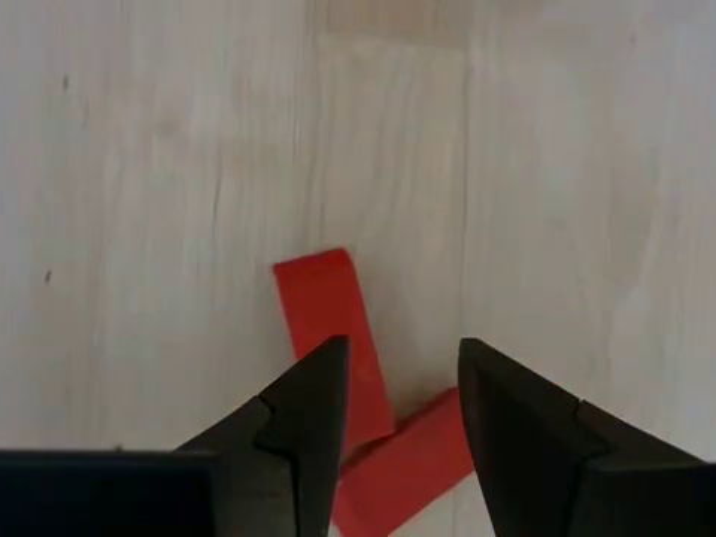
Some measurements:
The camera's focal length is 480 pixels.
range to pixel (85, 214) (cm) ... 12
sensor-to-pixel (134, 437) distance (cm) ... 12
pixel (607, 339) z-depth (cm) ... 15
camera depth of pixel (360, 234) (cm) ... 13
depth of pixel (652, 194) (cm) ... 15
